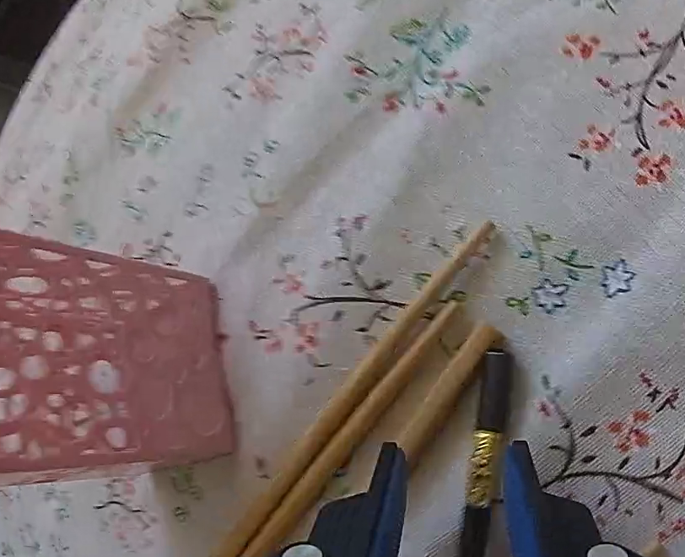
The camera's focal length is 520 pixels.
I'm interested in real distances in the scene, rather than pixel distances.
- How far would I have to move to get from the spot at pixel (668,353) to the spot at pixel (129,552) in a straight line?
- ~246 mm
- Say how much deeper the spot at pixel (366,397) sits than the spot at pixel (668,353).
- ~44 mm
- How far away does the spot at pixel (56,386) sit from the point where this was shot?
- ~133 mm
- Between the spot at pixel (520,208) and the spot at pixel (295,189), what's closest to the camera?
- the spot at pixel (520,208)
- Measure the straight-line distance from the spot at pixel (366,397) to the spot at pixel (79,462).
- ~89 mm
